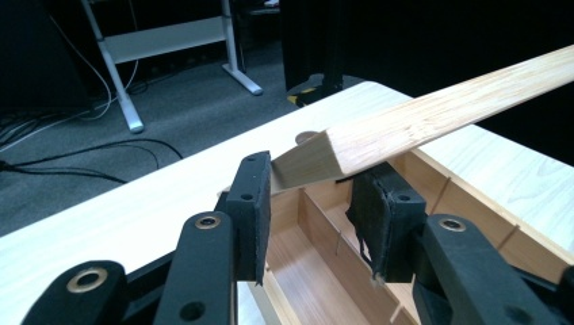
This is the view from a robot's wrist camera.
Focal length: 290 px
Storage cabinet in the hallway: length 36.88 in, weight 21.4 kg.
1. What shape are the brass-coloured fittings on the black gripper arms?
Round
2. Where along the depth axis is point column 382, row 99, counting from the camera?
584 mm
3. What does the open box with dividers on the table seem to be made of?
Wood
4. Give the depth of the lid at column 435, row 118 relative to the camera.
89 mm
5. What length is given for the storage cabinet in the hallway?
36.88 in
6. Of the two, point column 167, row 218 and point column 314, row 16, which one is farther back?
point column 314, row 16
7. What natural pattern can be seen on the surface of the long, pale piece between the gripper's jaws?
Grain
